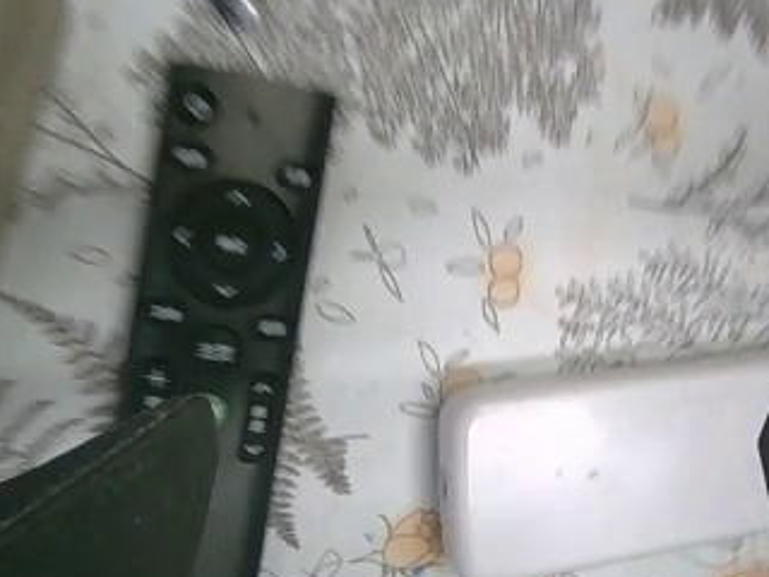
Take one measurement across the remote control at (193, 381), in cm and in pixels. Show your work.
Real size ≈ 3.7 cm
Edges: (122, 371), (284, 395)
Size in the image = √((284 - 122)² + (395 - 371)²) = 164 px
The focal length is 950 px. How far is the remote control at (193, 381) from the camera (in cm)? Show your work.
Distance from the camera = focal length × real size / size in the image = 950 × 3.7 / 164 = 21.4 cm
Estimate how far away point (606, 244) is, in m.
0.267
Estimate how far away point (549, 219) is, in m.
0.259
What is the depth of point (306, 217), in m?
0.223
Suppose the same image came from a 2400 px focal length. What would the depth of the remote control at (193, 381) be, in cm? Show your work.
Distance from the camera = focal length × real size / size in the image = 2400 × 3.7 / 164 = 54.1 cm
